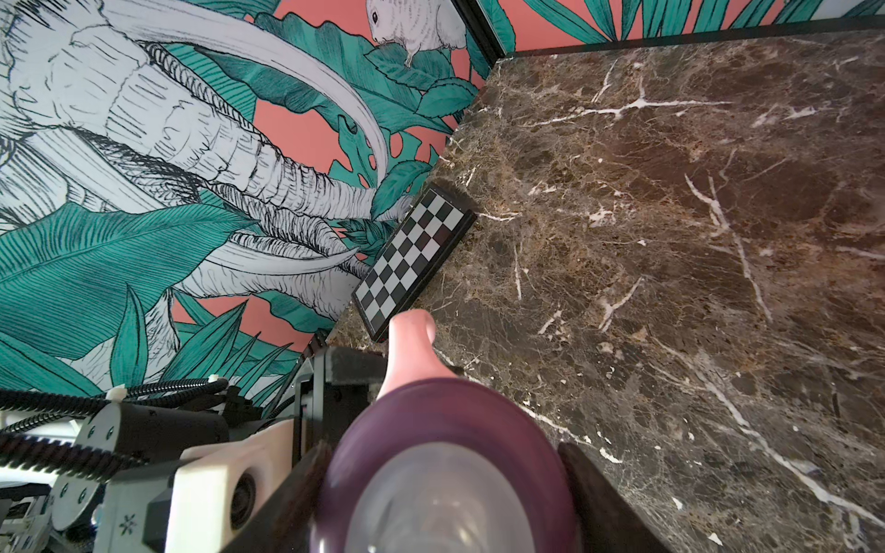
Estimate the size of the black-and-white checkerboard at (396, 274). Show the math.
Actual span ≈ 26.8 cm
Opposite edges: (363, 319), (452, 200)
Span in the image = √((452 − 363)² + (319 − 200)²) = 149 px
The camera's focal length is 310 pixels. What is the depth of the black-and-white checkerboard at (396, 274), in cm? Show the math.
Distance = focal length × actual span ÷ span in the image = 310 × 26.8 ÷ 149 = 55.8 cm
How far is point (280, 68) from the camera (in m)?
0.516
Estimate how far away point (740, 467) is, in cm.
25.3
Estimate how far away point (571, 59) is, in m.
0.528
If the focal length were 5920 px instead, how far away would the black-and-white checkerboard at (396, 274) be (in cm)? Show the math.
Distance = focal length × actual span ÷ span in the image = 5920 × 26.8 ÷ 149 = 1064.8 cm
